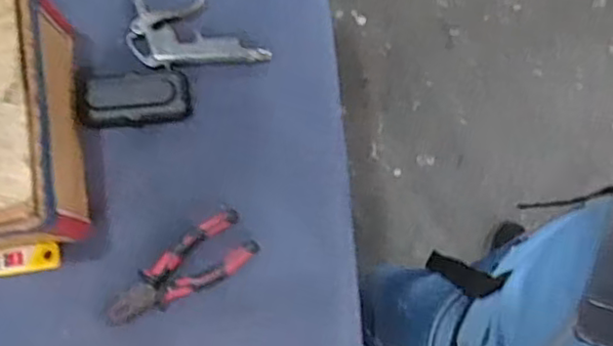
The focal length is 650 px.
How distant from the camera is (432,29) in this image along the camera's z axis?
148.1 centimetres

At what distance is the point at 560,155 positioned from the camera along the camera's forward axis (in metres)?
1.46

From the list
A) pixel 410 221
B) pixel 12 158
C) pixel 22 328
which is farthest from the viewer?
pixel 410 221

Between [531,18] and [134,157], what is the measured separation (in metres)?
1.15

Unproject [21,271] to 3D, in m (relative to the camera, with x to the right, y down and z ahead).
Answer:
(-0.271, 0.093, 0.617)

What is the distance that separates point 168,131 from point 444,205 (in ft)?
2.98

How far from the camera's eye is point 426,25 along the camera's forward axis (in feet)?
4.87

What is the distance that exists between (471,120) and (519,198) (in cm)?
20.4

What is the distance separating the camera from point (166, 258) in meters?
0.62

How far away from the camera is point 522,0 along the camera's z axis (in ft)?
4.93

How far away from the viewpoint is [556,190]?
144.1 cm

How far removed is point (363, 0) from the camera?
148.6 cm

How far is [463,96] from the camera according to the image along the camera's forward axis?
57.10 inches

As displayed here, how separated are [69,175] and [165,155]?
3.69 inches

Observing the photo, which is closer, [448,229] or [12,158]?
[12,158]

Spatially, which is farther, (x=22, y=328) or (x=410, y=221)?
(x=410, y=221)

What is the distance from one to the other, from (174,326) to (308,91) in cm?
27.2

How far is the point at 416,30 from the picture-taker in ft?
4.86

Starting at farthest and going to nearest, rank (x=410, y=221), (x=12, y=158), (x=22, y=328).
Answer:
(x=410, y=221), (x=22, y=328), (x=12, y=158)

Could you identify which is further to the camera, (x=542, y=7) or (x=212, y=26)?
(x=542, y=7)

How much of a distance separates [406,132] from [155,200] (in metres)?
0.88

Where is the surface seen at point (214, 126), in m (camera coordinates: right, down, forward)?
(-0.092, -0.046, 0.646)

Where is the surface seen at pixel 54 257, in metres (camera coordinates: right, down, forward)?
(-0.243, 0.081, 0.624)
